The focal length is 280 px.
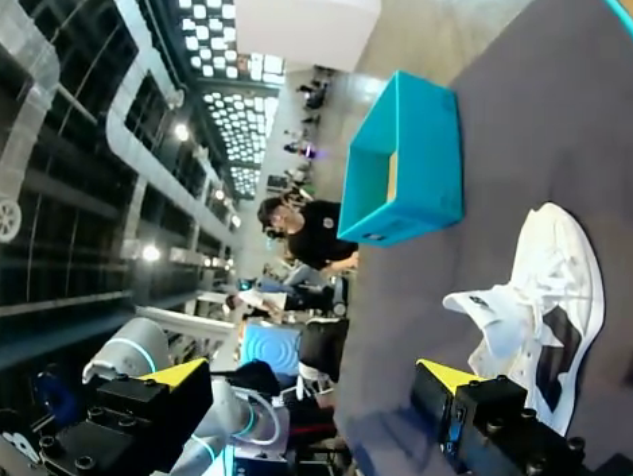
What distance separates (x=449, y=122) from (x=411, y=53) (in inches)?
117.16

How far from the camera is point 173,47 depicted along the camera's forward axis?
5.07m

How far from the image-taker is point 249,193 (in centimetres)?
762.6

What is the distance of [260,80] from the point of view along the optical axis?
6593 mm

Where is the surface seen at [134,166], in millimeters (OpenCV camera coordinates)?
(-4015, -1667, 5218)

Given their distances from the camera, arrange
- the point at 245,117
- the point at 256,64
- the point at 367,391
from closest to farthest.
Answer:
the point at 367,391 < the point at 256,64 < the point at 245,117

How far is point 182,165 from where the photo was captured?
23.238 feet

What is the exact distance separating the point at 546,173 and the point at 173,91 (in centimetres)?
767.3

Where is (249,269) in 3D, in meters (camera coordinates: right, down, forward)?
(-1.647, 0.753, 6.846)

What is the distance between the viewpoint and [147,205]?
610.3cm

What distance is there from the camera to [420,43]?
239.6 centimetres

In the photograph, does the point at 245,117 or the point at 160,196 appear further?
the point at 245,117

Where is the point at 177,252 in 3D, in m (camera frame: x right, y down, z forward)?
(-3.739, 0.345, 6.970)

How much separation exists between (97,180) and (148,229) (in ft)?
7.33

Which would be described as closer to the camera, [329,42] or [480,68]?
[480,68]

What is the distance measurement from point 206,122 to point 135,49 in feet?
10.58

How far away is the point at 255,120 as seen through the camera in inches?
280.81

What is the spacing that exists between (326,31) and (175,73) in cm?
385.9

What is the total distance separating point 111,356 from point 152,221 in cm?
727.8

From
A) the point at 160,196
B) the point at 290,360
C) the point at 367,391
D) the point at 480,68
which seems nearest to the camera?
the point at 480,68

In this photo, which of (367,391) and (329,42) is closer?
(367,391)

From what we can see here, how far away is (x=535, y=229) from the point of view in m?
0.23

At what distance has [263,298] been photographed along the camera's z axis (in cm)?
336.3
